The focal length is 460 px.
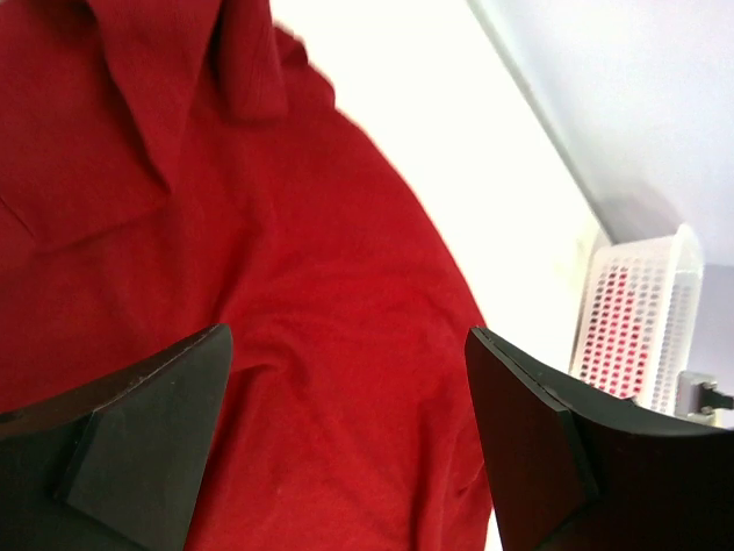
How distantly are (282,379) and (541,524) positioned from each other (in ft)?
0.60

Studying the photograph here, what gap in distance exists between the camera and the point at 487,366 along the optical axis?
12.1cm

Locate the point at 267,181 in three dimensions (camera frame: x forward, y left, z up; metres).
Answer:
(0.230, 0.050, 0.047)

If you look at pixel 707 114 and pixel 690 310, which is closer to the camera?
pixel 707 114

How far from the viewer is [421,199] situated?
13.02 inches

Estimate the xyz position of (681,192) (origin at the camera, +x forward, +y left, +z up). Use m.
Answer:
(0.566, -0.393, 0.104)

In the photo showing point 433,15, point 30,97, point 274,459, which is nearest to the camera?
point 30,97

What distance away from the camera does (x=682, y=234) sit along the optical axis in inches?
21.39

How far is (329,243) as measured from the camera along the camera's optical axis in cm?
26.4

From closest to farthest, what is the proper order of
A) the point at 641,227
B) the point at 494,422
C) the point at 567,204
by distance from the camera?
the point at 494,422
the point at 567,204
the point at 641,227

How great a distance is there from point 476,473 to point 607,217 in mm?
465

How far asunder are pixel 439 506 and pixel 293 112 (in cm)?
33.1

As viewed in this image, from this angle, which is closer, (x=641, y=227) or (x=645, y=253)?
(x=645, y=253)

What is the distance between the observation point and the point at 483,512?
449 millimetres

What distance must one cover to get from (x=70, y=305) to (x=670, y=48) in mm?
451

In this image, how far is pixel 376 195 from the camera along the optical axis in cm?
28.7

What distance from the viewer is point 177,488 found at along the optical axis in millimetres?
105

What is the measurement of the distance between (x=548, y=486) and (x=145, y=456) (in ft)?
0.26

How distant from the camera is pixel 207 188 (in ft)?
0.68

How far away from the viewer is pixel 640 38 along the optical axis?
0.37 m

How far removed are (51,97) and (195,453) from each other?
13.5cm

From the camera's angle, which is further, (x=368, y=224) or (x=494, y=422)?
(x=368, y=224)

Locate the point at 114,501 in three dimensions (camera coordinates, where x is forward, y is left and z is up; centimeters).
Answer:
(7.9, 4.5, -4.0)
